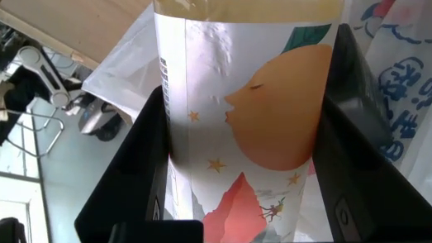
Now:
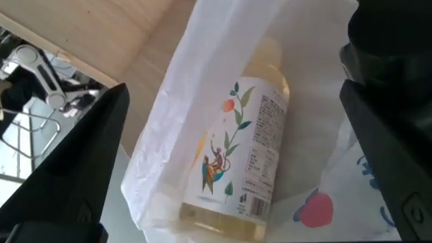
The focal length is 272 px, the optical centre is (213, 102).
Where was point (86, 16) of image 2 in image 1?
[96, 19]
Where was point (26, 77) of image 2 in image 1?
[27, 77]
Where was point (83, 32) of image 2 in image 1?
[94, 34]
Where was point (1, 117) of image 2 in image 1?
[5, 118]
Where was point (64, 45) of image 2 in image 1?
[76, 47]
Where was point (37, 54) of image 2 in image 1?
[40, 54]
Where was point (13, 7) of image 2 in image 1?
[32, 15]
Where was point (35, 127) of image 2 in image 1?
[39, 127]
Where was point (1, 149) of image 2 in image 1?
[6, 149]
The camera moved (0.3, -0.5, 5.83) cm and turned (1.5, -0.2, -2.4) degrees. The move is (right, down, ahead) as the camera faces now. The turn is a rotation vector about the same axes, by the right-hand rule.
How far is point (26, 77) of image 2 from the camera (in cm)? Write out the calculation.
In image 1: (27, 77)
Lens distortion: small
Corrected for the turn = (27, 77) rotated by (-1.5, 0.2, 2.4) degrees = (30, 77)
Parallax in x = 30 - 26 = 4 px, too small to triangulate
Estimated depth: about 227.1 cm
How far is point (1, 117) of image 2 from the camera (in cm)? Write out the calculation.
In image 1: (5, 118)
Lens distortion: small
Corrected for the turn = (5, 118) rotated by (-1.5, 0.2, 2.4) degrees = (6, 116)
Parallax in x = 6 - 1 = 5 px, too small to triangulate
Estimated depth: about 233.7 cm
